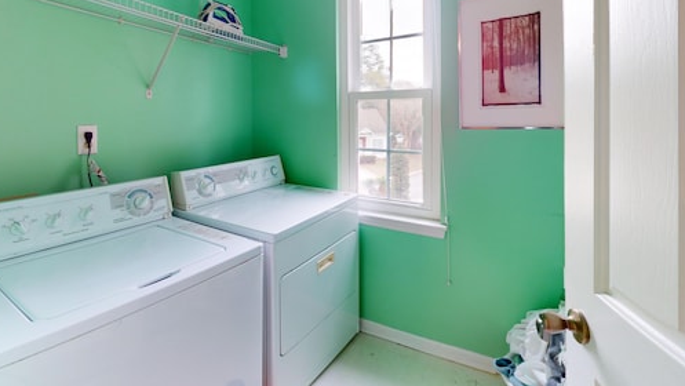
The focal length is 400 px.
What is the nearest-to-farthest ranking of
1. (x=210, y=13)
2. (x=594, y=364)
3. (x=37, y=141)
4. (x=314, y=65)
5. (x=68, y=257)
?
(x=594, y=364), (x=68, y=257), (x=37, y=141), (x=210, y=13), (x=314, y=65)

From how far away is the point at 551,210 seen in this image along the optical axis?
1.87 m

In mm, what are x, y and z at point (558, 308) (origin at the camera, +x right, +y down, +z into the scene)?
(964, 519, 1849)

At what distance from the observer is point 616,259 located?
0.66 metres

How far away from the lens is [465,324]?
84.0 inches

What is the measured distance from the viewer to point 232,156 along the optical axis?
251cm

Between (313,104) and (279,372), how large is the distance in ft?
4.99

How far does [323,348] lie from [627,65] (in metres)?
1.76

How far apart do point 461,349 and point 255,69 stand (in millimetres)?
2101

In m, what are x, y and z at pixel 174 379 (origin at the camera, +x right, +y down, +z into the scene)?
(-0.50, 0.56, 1.13)

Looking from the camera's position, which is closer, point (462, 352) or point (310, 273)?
point (310, 273)

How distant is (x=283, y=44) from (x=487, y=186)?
4.86ft

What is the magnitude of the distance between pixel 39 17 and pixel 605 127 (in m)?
1.89

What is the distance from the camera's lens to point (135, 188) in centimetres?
162

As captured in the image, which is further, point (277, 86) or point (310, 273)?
point (277, 86)

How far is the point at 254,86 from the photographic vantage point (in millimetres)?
2632

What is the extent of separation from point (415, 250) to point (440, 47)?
3.50ft

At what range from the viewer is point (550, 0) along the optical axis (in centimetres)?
177

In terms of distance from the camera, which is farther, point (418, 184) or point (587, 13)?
point (418, 184)

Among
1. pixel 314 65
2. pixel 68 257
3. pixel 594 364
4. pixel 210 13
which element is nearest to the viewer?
pixel 594 364

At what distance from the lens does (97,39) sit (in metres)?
1.69

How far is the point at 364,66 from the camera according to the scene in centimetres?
239

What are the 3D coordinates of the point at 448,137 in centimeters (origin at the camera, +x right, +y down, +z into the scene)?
(53, -28, 209)
